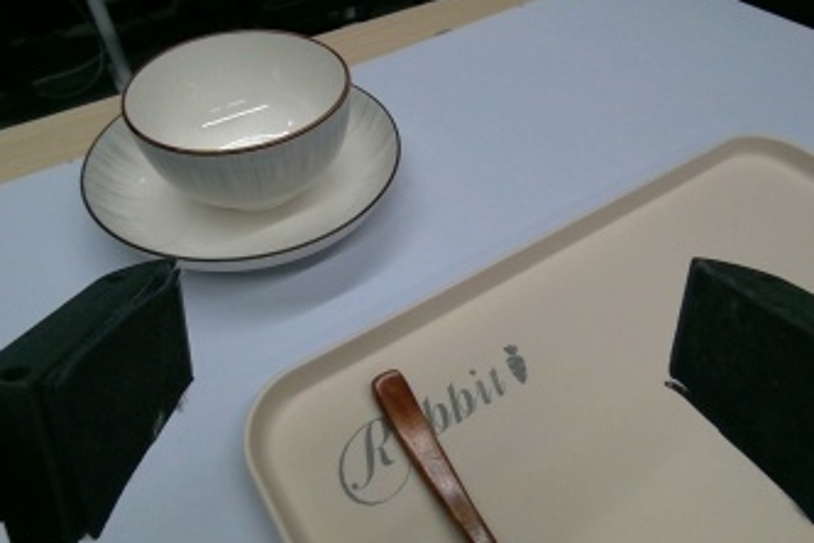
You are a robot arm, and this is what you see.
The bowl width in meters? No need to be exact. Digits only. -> 0.11
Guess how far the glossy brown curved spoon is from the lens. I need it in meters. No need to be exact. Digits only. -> 0.23
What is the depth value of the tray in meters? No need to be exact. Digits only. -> 0.21
